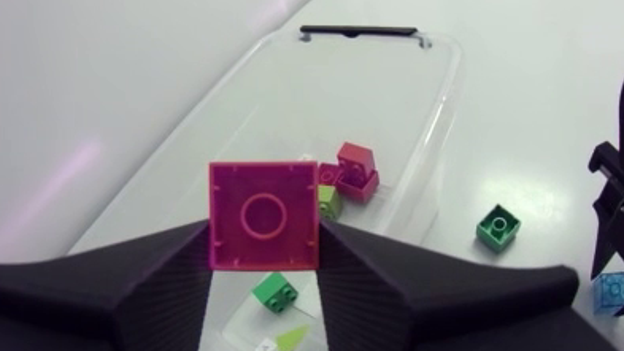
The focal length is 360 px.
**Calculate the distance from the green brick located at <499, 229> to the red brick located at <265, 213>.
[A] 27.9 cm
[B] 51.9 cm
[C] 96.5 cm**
A

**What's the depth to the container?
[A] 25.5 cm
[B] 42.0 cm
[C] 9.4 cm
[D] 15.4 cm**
A

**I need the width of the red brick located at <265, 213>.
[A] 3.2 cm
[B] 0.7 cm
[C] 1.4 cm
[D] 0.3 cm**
A

